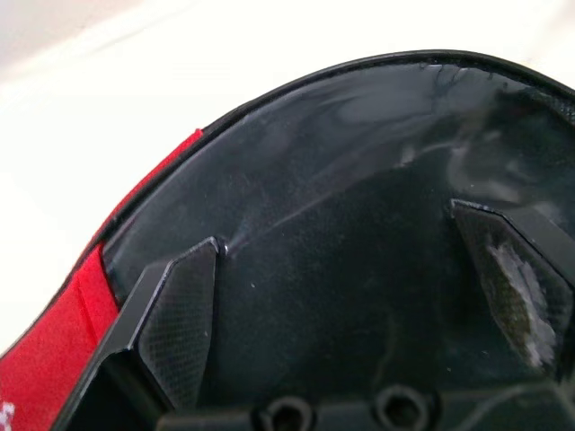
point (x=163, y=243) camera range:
10 cm
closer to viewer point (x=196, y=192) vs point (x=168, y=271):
Point (x=168, y=271)
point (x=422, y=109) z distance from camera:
12 cm
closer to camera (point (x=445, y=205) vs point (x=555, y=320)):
Point (x=555, y=320)
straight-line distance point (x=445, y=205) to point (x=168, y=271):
8 cm
